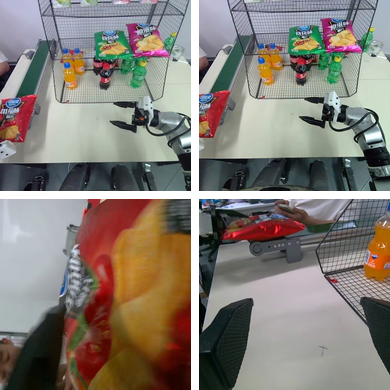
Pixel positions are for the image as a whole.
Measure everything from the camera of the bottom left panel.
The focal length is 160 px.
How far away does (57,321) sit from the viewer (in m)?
0.088

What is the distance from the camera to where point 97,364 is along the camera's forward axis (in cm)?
7.8

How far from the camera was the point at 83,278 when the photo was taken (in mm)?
107

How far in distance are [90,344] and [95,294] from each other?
1.08 inches

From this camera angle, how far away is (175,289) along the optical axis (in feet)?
0.208

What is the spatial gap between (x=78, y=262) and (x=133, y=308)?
0.063 meters

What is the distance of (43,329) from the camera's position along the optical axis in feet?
0.259

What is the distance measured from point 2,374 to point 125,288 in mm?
845

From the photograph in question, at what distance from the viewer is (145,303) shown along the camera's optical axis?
6.7 cm

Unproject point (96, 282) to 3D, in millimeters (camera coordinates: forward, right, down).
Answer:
(92, 1, -7)

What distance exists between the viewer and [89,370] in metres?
0.082

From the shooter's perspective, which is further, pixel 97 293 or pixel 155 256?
pixel 97 293

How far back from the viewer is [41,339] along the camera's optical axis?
73 millimetres

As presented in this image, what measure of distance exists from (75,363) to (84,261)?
2.57 inches

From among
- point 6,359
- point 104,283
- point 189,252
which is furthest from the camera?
point 6,359

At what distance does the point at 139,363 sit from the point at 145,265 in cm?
4.1

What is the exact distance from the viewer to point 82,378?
0.274 feet

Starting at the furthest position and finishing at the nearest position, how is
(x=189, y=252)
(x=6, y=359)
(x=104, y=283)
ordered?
(x=6, y=359) > (x=104, y=283) > (x=189, y=252)

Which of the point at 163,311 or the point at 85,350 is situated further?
the point at 85,350

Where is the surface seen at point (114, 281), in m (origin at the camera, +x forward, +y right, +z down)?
(0.078, 0.009, -0.006)

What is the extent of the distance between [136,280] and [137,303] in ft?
0.034

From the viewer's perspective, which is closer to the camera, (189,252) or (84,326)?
(189,252)

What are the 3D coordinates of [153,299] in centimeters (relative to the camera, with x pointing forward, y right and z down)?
(6.6, 2.4, 0.2)
